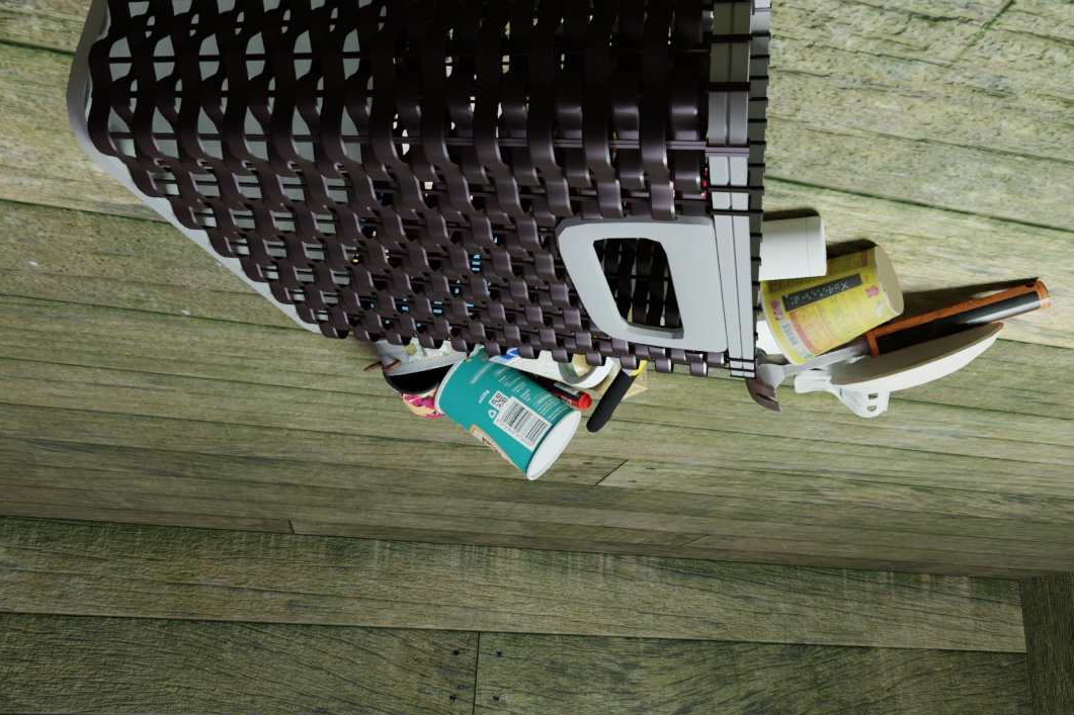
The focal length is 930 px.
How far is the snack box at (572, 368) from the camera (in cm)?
110.0
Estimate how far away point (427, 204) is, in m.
0.746
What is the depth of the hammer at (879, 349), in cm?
95.1
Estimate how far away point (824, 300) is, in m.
0.845
